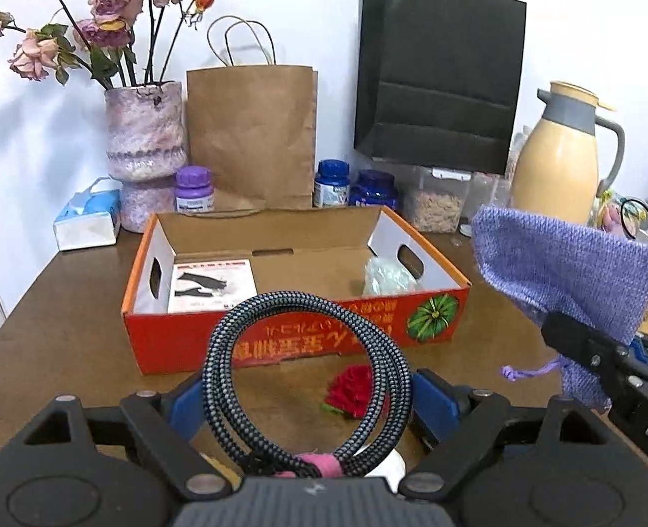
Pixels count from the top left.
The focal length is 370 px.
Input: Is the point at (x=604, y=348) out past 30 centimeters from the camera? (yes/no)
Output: No.
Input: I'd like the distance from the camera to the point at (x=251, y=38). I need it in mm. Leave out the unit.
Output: 547
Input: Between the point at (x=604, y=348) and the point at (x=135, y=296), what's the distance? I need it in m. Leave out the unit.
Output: 0.342
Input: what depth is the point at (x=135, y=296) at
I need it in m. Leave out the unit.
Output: 0.301
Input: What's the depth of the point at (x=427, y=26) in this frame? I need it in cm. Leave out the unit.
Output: 48.5
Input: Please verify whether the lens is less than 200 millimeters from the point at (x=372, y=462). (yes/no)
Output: Yes.
